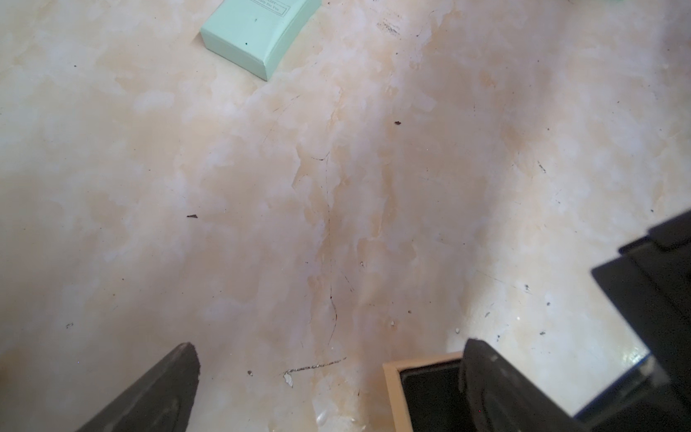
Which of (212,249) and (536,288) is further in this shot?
(536,288)

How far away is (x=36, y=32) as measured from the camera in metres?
0.173

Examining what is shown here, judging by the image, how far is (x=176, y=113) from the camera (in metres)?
0.177

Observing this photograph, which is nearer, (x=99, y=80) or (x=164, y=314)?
(x=164, y=314)

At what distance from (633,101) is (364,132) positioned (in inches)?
8.92

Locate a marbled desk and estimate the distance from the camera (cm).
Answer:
[315, 178], 18.2 cm

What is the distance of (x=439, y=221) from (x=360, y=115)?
0.087 m

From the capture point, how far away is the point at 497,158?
0.677ft

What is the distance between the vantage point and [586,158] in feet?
0.715

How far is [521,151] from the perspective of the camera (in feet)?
0.691

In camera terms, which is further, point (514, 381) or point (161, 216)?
point (161, 216)

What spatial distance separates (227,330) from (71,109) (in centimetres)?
16.7

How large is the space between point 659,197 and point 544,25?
154mm

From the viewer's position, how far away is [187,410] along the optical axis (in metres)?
0.090

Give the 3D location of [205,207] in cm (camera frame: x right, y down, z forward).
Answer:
(-8.7, -0.5, 16.8)

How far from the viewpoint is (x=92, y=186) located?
0.159m

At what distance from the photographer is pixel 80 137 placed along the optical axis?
0.164m

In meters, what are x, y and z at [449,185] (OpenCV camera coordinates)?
(0.071, -0.020, 0.196)
